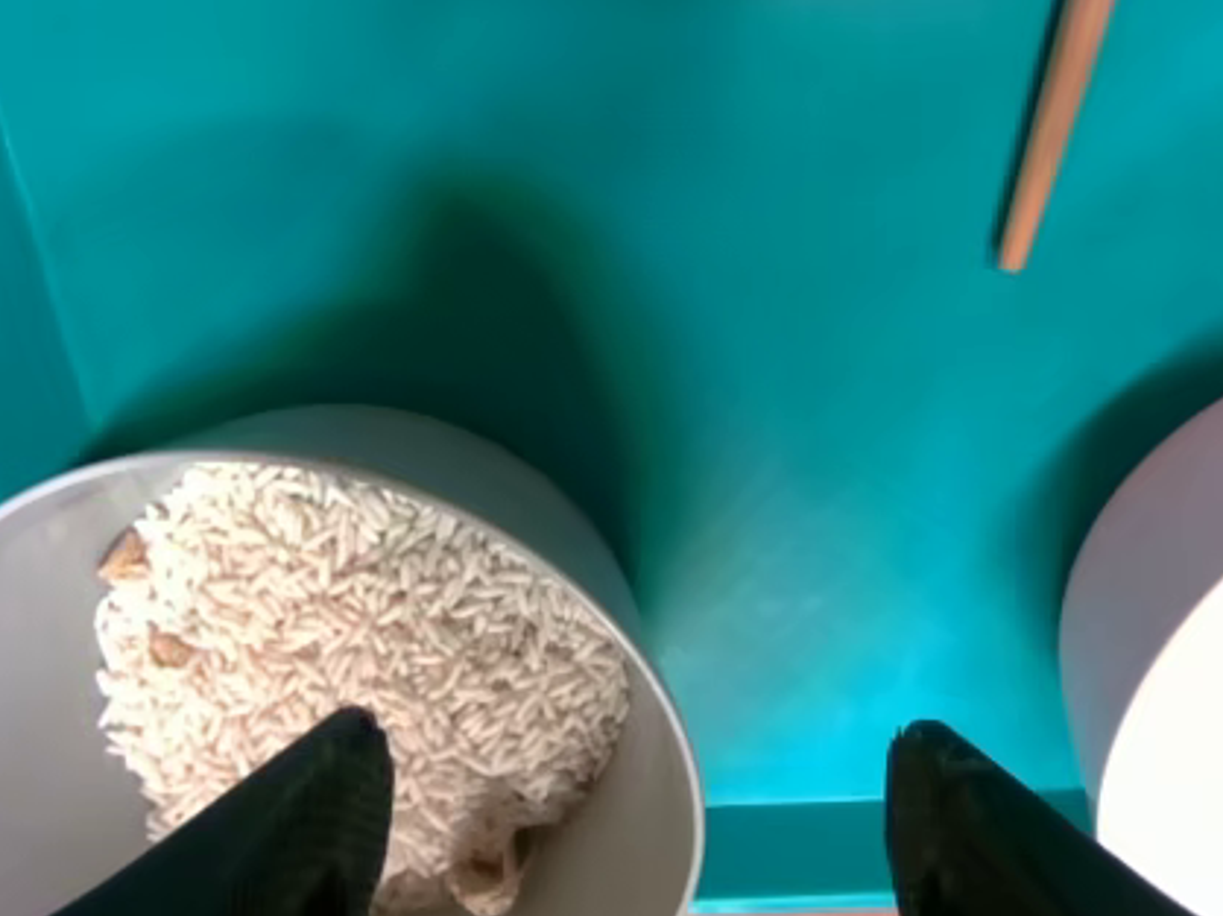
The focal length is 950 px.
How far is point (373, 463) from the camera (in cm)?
12.8
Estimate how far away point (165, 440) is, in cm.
16.9
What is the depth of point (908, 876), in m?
0.090
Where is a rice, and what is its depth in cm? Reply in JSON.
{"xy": [311, 598], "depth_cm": 16.9}
